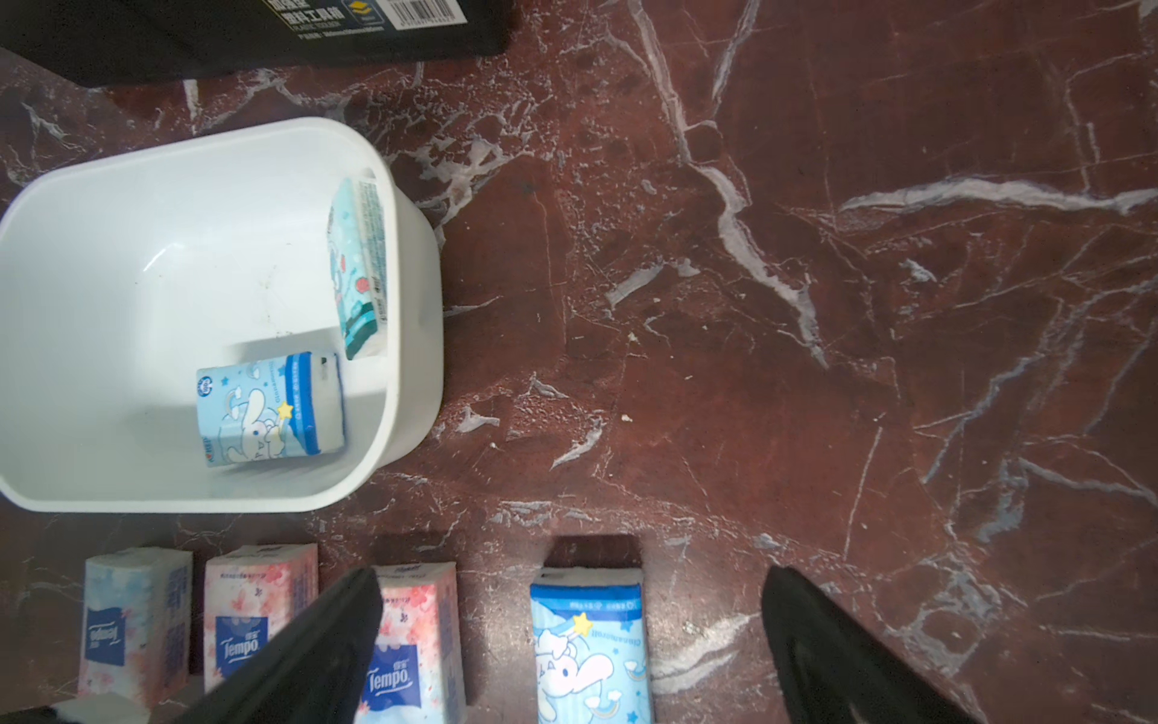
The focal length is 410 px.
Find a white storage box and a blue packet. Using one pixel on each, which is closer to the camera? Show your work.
White storage box: pixel (166, 262), depth ≈ 27.2 cm
Blue packet: pixel (271, 403), depth ≈ 21.8 cm
Comparison: 21.8 < 27.2
Answer: blue packet
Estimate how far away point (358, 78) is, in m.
0.260
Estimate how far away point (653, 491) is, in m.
0.210
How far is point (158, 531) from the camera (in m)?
0.266
